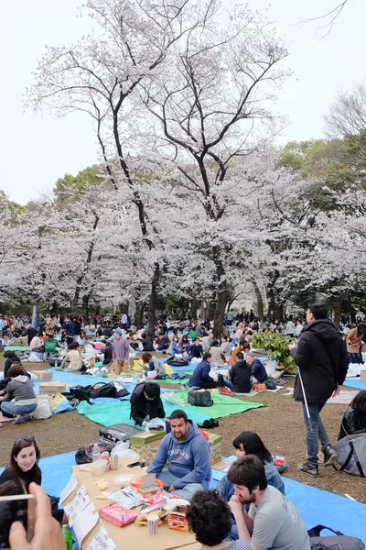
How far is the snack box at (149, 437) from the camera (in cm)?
453.1
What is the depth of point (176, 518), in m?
2.668
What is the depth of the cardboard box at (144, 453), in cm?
450.0
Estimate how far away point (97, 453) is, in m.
4.232
